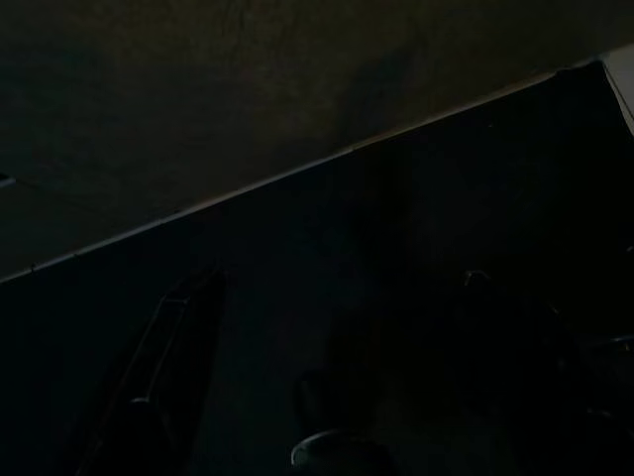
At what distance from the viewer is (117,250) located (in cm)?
69.2

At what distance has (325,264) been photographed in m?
0.696

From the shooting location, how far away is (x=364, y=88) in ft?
1.524

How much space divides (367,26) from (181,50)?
0.161 meters

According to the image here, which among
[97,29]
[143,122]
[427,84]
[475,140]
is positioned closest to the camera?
[97,29]

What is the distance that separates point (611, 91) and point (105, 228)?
0.927 meters

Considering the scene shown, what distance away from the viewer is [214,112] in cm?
39.3

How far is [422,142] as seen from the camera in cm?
72.7

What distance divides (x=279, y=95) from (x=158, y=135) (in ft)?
0.418

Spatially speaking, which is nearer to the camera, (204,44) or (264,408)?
(204,44)

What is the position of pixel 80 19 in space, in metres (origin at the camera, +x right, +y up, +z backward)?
(-0.144, 0.130, -0.241)

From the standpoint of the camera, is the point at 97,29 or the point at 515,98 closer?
the point at 97,29

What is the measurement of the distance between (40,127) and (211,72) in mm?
143

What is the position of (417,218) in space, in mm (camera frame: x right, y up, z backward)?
(174, 27, -709)

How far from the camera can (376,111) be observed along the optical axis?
0.550m

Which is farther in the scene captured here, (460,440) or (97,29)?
(460,440)

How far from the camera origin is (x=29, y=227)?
1.609ft

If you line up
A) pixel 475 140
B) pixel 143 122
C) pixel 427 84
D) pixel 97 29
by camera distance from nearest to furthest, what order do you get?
pixel 97 29 < pixel 143 122 < pixel 427 84 < pixel 475 140

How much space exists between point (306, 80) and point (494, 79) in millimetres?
357

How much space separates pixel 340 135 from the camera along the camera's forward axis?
581 millimetres

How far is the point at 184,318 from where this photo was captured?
0.079 m

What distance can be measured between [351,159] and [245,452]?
0.526 meters

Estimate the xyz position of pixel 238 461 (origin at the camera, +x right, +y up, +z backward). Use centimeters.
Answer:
(-13.1, -36.9, -64.2)
